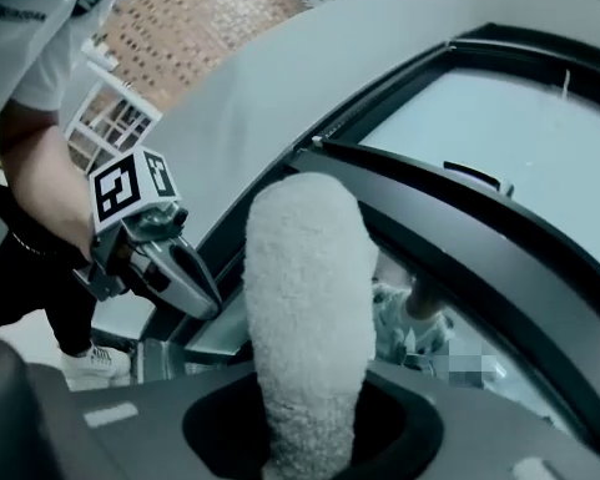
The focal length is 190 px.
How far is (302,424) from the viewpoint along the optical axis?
5.7cm

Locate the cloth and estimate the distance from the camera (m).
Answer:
[300,304], 0.067 m

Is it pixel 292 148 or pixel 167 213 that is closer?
pixel 167 213

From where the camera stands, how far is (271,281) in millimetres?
71

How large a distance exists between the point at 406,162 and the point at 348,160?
12.7 cm

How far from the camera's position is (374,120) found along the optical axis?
499 mm

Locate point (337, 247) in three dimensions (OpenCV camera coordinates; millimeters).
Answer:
(15, 3, 74)

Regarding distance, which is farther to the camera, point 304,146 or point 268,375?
point 304,146

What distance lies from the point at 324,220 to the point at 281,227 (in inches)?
0.71

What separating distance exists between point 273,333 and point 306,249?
0.111 ft

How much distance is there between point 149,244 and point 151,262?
0.74 inches

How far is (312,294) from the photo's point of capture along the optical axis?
0.07 metres

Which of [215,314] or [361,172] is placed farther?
[361,172]

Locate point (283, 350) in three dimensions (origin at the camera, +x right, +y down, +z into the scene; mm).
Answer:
(-6, 40, 61)

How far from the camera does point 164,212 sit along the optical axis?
18.2 cm

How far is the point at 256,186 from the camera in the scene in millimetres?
491

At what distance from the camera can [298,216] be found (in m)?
0.08

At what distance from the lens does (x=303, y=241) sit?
7.4 cm
